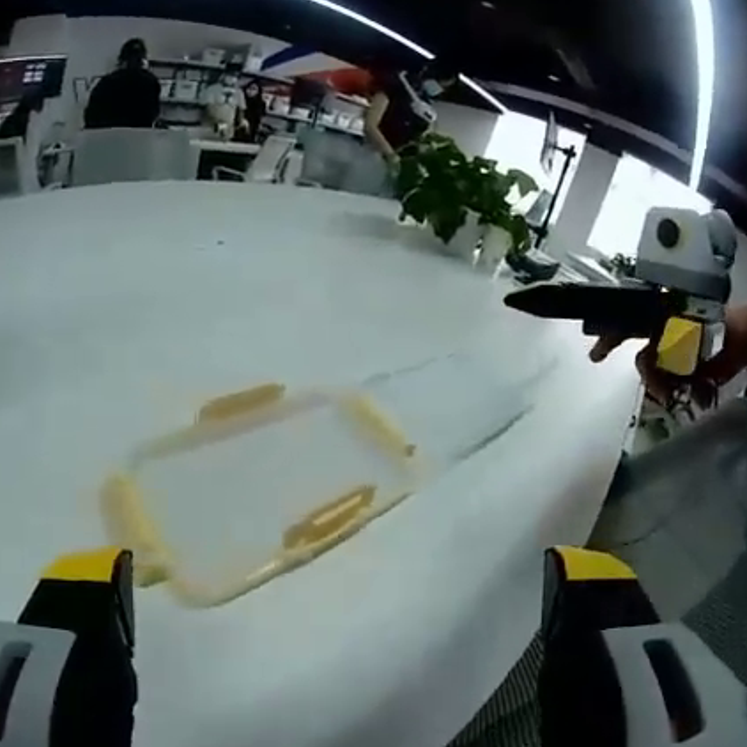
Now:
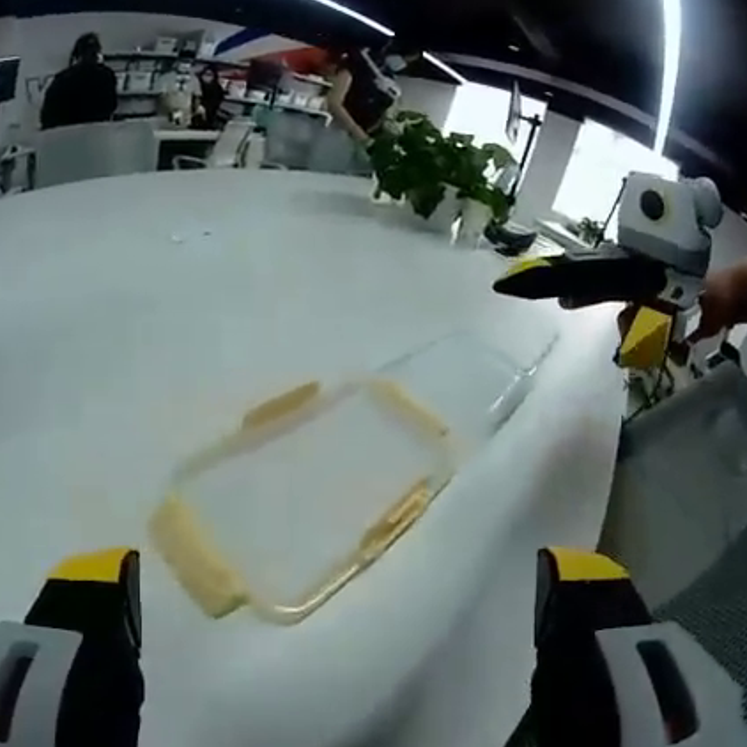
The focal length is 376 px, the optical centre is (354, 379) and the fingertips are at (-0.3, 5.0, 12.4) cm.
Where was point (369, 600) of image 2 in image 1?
[288, 599]
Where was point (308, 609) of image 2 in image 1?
[227, 596]
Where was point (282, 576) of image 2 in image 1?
[207, 560]
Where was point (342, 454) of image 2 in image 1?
[296, 457]
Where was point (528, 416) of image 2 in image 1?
[509, 444]
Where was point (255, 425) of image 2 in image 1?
[212, 419]
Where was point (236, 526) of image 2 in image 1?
[176, 509]
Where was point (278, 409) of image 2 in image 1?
[236, 406]
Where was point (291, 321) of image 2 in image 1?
[281, 330]
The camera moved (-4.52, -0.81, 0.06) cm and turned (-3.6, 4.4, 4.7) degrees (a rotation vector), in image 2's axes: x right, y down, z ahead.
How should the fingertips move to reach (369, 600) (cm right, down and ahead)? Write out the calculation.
Match in image 1: (288, 599)
Lens distortion: too large to triangulate
Depth ≈ 16.6 cm
Right of the camera ≈ 0.7 cm
Down from the camera ≈ 11.2 cm
Offset = (right, down, depth) - fingertips = (0.7, 11.2, 16.6) - (-0.3, 5.0, 12.4) = (1.0, 6.2, 4.2) cm
Between the fingers? no
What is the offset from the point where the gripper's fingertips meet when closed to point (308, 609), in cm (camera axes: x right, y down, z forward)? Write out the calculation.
Match in image 1: (227, 596)
Lens distortion: too large to triangulate
Depth ≈ 15.5 cm
Right of the camera ≈ -2.2 cm
Down from the camera ≈ 11.0 cm
Offset = (right, down, depth) - fingertips = (-2.2, 11.0, 15.5) - (-0.3, 5.0, 12.4) = (-1.9, 6.0, 3.1) cm
Between the fingers? no
